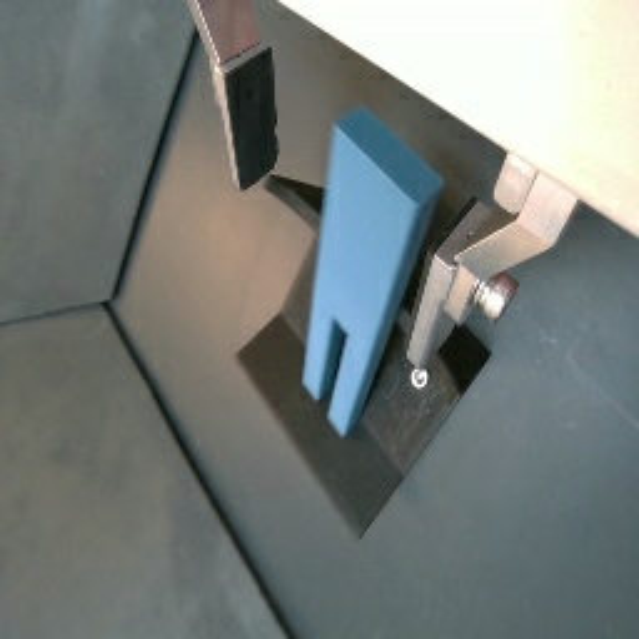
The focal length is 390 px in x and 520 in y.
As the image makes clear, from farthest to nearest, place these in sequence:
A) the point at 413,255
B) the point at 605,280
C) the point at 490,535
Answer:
1. the point at 490,535
2. the point at 605,280
3. the point at 413,255

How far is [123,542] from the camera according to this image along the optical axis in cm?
32.7

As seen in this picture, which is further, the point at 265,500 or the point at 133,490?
the point at 133,490

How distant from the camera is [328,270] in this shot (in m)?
0.182

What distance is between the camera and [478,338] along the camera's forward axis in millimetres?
218

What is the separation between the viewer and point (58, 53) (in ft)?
1.010

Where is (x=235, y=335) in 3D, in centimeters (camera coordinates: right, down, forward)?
(-6.2, 1.0, 31.8)

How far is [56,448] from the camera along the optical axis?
0.357m

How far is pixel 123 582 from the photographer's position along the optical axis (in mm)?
316

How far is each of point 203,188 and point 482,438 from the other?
0.252 metres

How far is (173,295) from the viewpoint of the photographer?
0.356 metres

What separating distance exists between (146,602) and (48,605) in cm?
7.9

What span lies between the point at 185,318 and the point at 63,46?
187 mm

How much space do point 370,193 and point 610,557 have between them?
0.607 ft

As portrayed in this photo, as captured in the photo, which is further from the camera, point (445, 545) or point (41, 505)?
point (41, 505)

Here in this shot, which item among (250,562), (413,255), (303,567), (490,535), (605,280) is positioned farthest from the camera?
(250,562)

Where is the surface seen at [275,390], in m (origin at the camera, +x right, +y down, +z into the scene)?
(-0.024, 0.035, 0.259)

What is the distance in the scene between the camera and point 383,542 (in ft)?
0.855

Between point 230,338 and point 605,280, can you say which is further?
point 230,338

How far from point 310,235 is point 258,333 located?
0.207 feet

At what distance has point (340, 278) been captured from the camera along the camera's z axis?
17.6 cm

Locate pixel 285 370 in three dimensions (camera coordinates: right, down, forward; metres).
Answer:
(-0.018, 0.026, 0.266)

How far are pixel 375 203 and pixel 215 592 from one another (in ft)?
0.919
